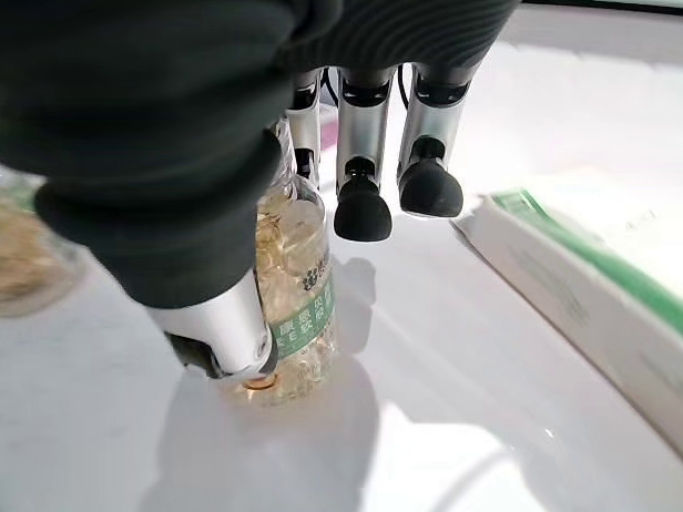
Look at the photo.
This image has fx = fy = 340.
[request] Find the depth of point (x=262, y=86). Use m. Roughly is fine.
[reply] Somewhere near 0.05 meters.
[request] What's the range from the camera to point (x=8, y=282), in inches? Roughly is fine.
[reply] The camera is 7 inches from point (x=8, y=282).
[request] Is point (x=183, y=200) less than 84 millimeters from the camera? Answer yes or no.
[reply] Yes.
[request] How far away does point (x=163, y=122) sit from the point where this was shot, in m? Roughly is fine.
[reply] It's roughly 0.04 meters from the lens.
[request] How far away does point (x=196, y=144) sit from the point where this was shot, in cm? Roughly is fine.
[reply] Somewhere near 4 centimeters.
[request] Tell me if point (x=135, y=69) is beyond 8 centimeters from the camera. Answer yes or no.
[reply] No.
